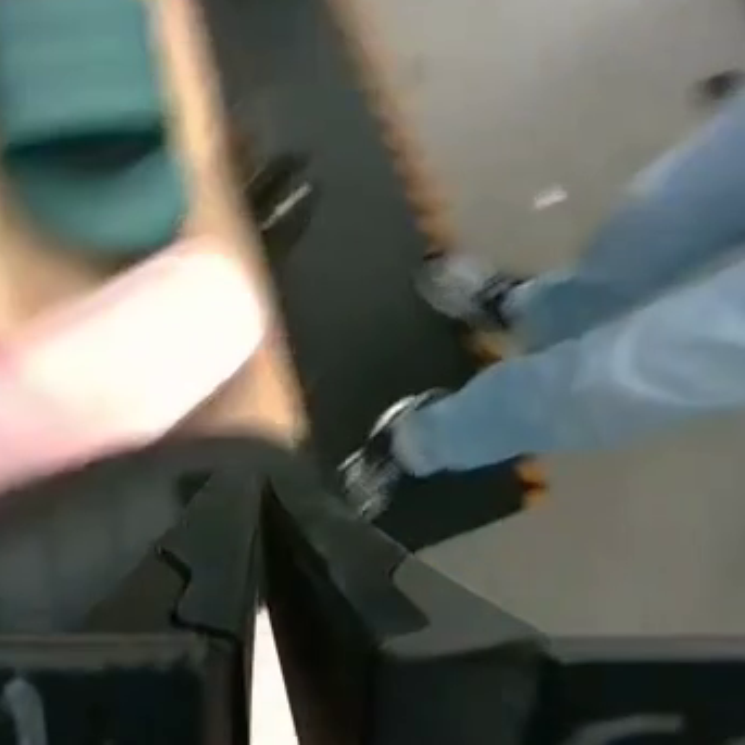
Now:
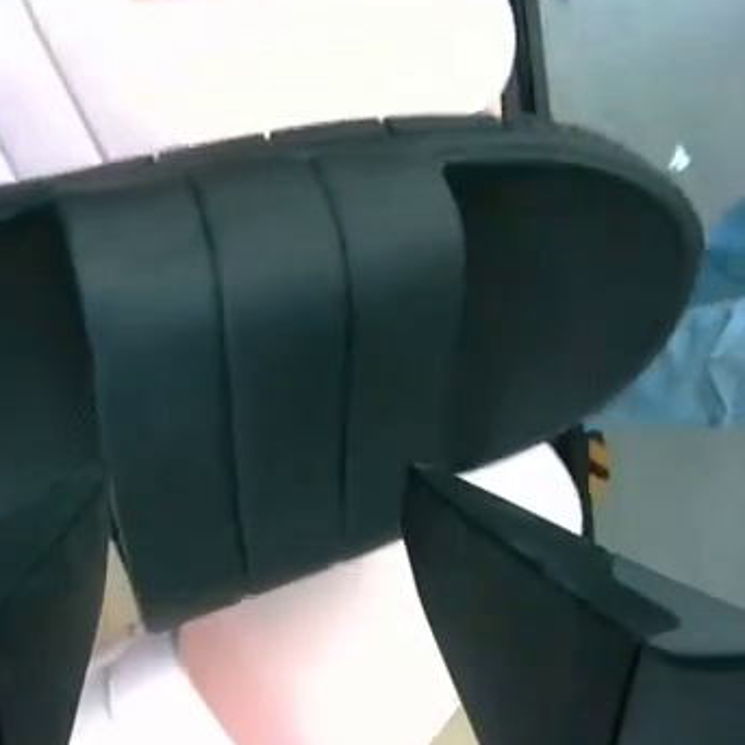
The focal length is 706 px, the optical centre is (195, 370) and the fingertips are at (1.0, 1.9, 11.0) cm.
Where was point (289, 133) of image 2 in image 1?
[98, 465]
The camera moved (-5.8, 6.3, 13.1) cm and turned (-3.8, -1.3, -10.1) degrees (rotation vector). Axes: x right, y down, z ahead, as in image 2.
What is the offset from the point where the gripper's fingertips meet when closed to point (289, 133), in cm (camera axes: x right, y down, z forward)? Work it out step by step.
Same point in image 1: (98, 465)
Lens distortion: small
Without the rotation = (98, 465) rotated by (3.8, 1.3, 10.1) degrees = (104, 401)
Disparity in y = 401 - 133 = 268 px
Pixels from centre = 401 - 370 = 31 px
Depth = (focal length × move down - pixels from centre × move ahead) / disparity = (706 × 6.3 - 31 × 13.1) / 268 = (4447.8 - 406.1) / 268 = 4041.7 / 268 = 15.1 cm
Right of the camera = (x - centre x) × depth / focal length = (289 - 195) × 15.1 / 706 = 2.0 cm
Down from the camera = (y - centre y) × depth / focal length = (133 - 370) × 15.1 / 706 = -5.1 cm
From the fingertips = (right, down, depth) - fingertips = (2.0, -5.1, 15.1) - (1.0, 1.9, 11.0) = (1.0, -7.0, 4.1) cm
Between the fingers? no
